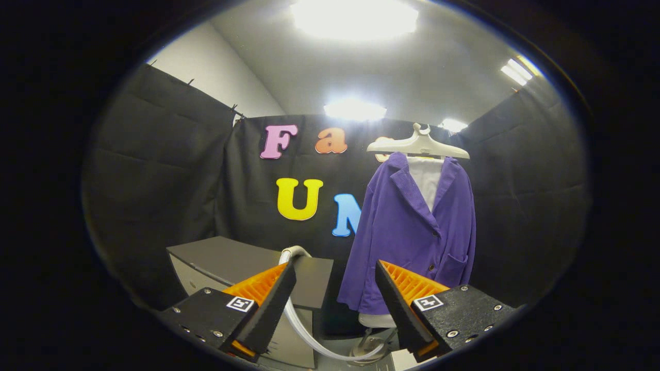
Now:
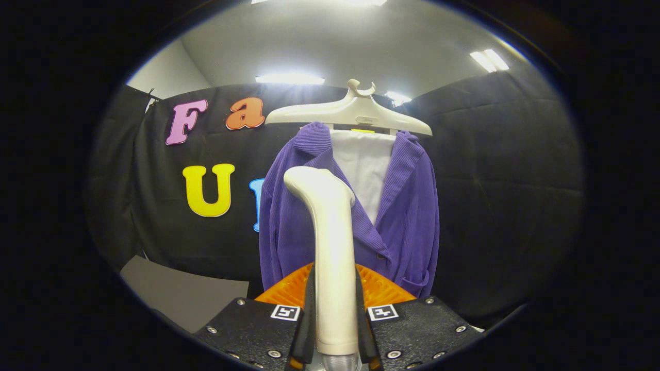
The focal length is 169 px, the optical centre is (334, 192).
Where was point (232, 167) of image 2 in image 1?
[321, 182]
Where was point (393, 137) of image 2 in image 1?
[442, 160]
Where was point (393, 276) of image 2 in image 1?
[442, 252]
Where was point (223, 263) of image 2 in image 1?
hidden
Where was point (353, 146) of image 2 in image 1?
[418, 166]
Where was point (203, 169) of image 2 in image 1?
[295, 181]
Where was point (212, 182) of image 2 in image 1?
[302, 192]
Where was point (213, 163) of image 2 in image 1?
[305, 178]
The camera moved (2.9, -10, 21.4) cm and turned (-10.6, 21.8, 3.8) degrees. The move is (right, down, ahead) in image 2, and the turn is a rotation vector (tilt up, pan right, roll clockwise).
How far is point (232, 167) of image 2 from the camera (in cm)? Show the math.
Match in image 1: (321, 182)
Lens distortion: too large to triangulate
Estimated depth ~ 75.4 cm
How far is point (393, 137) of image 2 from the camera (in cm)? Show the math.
Match in image 1: (442, 160)
Lens distortion: too large to triangulate
Estimated depth ~ 30.6 cm
